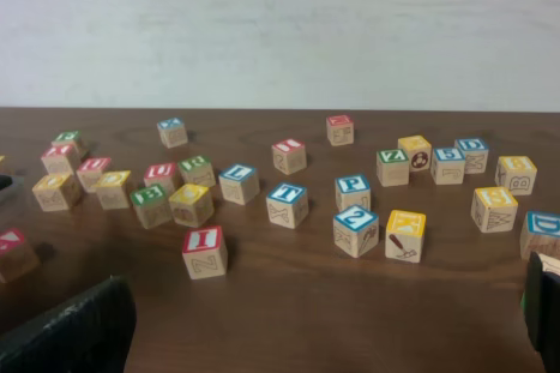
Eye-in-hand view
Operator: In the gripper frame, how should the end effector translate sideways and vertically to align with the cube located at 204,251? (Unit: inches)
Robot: Shift 4.0 in left and 4.7 in down.
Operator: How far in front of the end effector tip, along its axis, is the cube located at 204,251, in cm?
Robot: The cube located at 204,251 is 18.8 cm ahead.
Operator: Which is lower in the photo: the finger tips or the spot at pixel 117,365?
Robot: In the photo, the spot at pixel 117,365 appears lower than the finger tips.
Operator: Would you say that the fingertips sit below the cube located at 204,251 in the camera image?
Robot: Yes.
